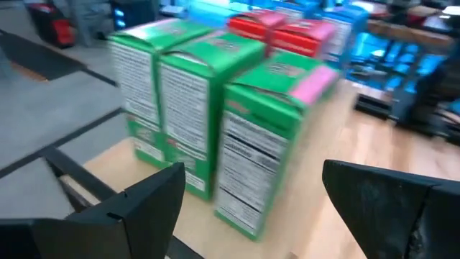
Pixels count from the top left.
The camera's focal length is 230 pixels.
If this photo were rotated a quarter turn clockwise, which part would the blue box at x=348, y=16 end up in, bottom or top?
bottom

Which side edge of the image, left or right, would the green box at x=139, y=43 reach first if pushed sideways along the shortest route out?
left

After spinning the image a half circle, would the blue box at x=348, y=16 lie right or left of centre?
left

